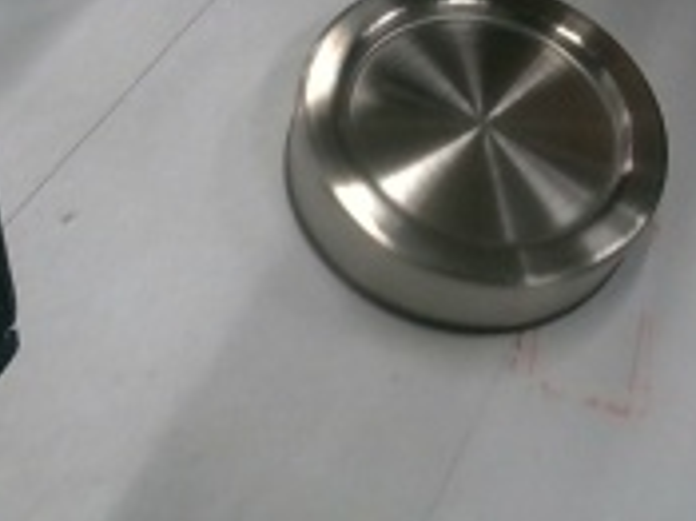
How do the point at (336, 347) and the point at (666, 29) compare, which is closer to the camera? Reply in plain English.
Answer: Comparing the point at (336, 347) and the point at (666, 29), the smaller distance from the camera belongs to the point at (336, 347).
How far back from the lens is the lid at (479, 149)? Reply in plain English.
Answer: Looking through the camera, the lid at (479, 149) is about 157 millimetres away.
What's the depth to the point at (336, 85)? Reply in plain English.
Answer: The estimated depth of the point at (336, 85) from the camera is 158 millimetres.
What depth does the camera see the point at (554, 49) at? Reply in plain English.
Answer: In camera coordinates, the point at (554, 49) has a depth of 169 millimetres.
